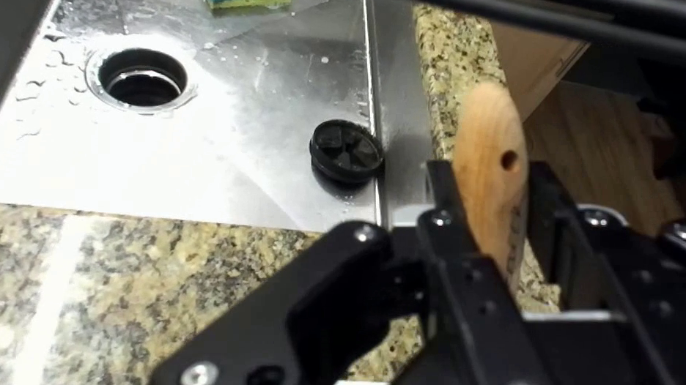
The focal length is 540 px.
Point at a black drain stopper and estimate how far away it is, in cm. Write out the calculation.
Pixel: (347, 156)
Edges: (311, 141), (382, 164)
Size in pixels = sqrt((382 - 311)**2 + (164 - 141)**2) = 75 px
True size ~ 8.5 cm
Depth = focal length * true size / size in pixels = 540 * 8.5 / 75 = 61.2 cm
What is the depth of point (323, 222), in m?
0.575
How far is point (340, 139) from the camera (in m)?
0.613
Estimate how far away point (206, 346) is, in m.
0.090
